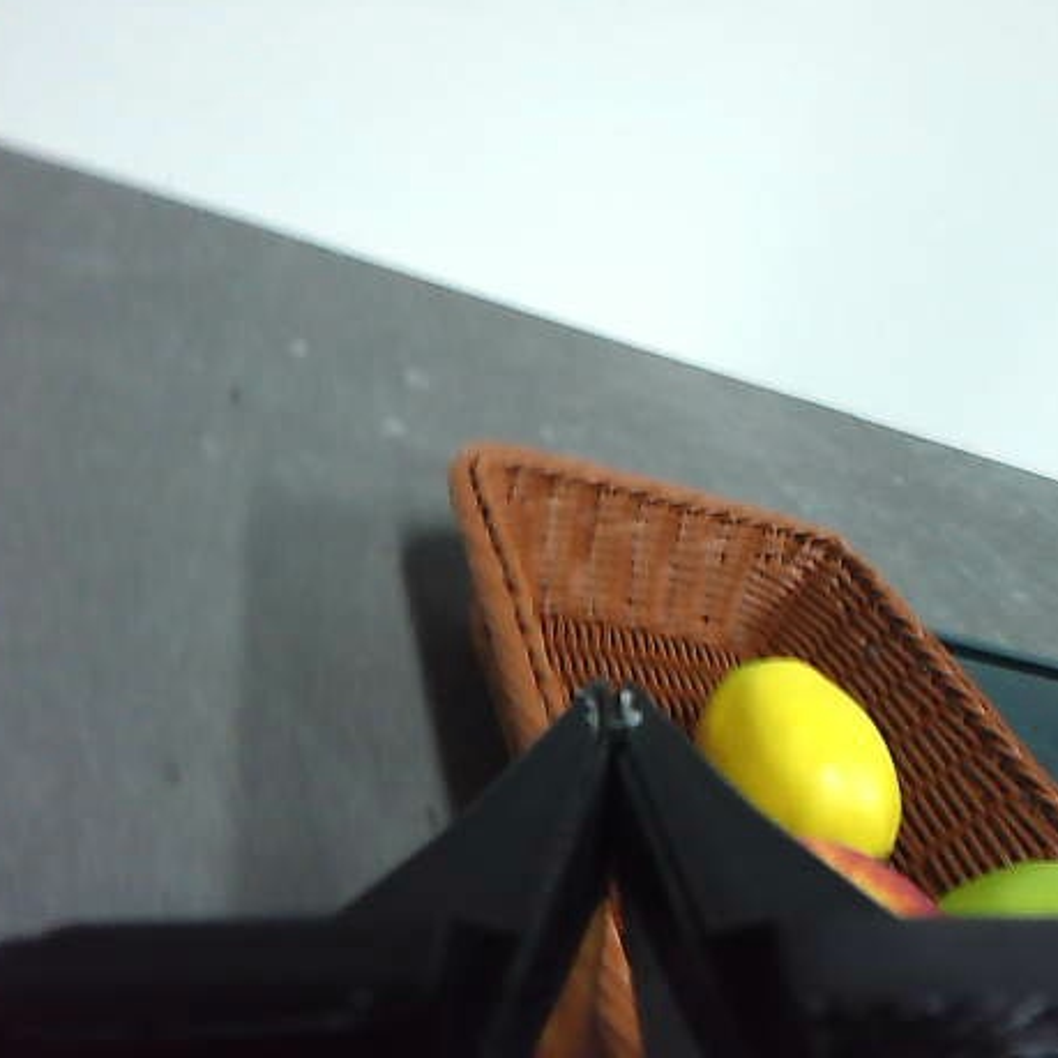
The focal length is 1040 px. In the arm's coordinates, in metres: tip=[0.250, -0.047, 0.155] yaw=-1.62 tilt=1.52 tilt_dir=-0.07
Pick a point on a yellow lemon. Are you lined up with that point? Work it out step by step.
Yellow lemon: pixel (794, 750)
Going straight down, the gripper lands: below the picture
Error right in the picture ≈ 0.096 m
Error up in the picture ≈ 0.147 m
Picture right, in the arm's axes = (cos(yaw), sin(yaw)) = (cos(-1.62), sin(-1.62)) = (-0.049, -0.999)
Picture up, in the arm's axes = (-sin(yaw), cos(yaw)) = (0.999, -0.049)
Move = error right * picture right + error up * picture up = 0.096 * (-0.049, -0.999) + 0.147 * (0.999, -0.049) = (0.142, -0.103) m
Goal = tip + move = (0.250, -0.047) + (0.142, -0.103) = (0.392, -0.150) m
Length of the move = sqrt(0.142^2 + (-0.103)^2) = 0.175 m
Lined up (within 0.02 m)? 0.175 >= 0.02, so no
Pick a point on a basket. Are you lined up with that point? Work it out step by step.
Basket: pixel (641, 575)
Going straight down, the gripper lands: below the picture
Error right in the picture ≈ 0.060 m
Error up in the picture ≈ 0.273 m
Picture right, in the arm's axes = (cos(yaw), sin(yaw)) = (cos(-1.62), sin(-1.62)) = (-0.049, -0.999)
Picture up, in the arm's axes = (-sin(yaw), cos(yaw)) = (0.999, -0.049)
Move = error right * picture right + error up * picture up = 0.060 * (-0.049, -0.999) + 0.273 * (0.999, -0.049) = (0.270, -0.073) m
Goal = tip + move = (0.250, -0.047) + (0.270, -0.073) = (0.520, -0.120) m
Length of the move = sqrt(0.270^2 + (-0.073)^2) = 0.280 m
Lined up (within 0.02 m)? 0.280 >= 0.02, so no
